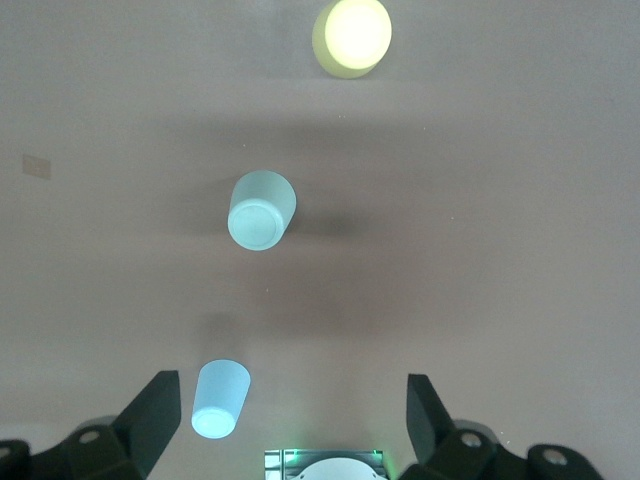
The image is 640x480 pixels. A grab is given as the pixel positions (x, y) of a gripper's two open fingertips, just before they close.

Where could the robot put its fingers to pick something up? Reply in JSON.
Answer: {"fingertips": [[222, 200], [295, 222]]}

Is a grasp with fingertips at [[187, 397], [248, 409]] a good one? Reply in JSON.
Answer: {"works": true}

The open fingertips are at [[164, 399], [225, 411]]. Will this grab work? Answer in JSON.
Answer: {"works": false, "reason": "finger_hits_object"}

